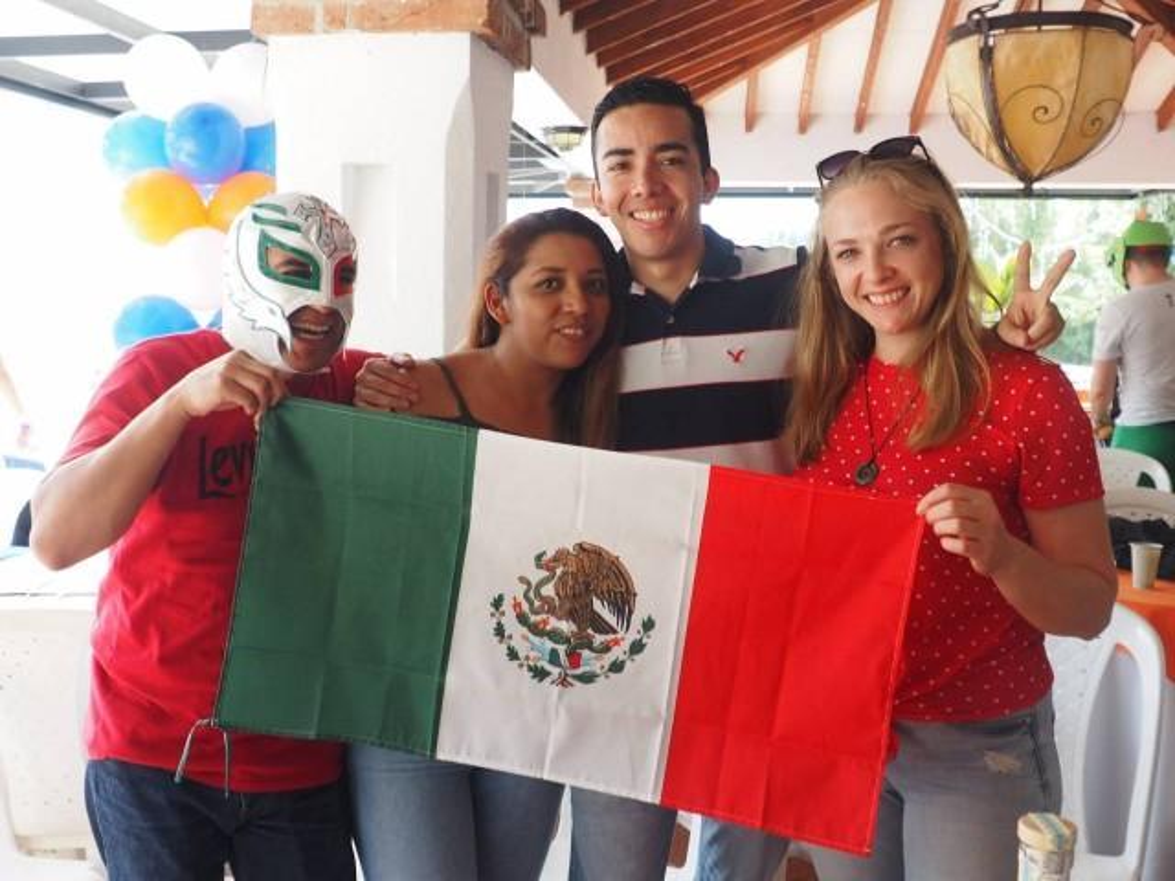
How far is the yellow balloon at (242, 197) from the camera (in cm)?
422.3
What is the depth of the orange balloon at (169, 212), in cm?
420.3
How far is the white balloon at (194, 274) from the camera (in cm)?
420.3
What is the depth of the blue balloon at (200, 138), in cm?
420.1
